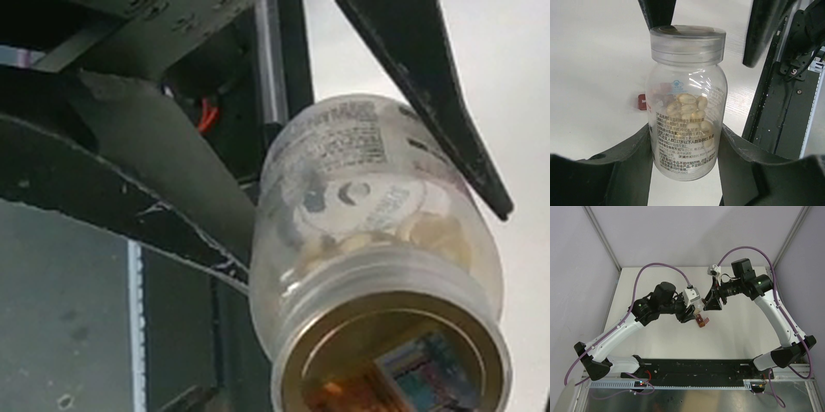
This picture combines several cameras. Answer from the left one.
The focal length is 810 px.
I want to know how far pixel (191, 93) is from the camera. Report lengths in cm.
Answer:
The distance between the lens and pixel (191, 93) is 61 cm.
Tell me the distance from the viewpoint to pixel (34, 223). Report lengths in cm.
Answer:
Seen from the camera, pixel (34, 223) lies at a depth of 67 cm.
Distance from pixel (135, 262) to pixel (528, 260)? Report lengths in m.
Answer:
The vector from pixel (528, 260) to pixel (135, 262) has a length of 0.29 m.
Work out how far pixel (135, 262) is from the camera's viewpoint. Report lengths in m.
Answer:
The distance from the camera to pixel (135, 262) is 0.61 m.
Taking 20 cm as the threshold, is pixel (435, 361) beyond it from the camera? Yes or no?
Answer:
no
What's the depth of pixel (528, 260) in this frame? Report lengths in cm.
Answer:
The estimated depth of pixel (528, 260) from the camera is 47 cm.
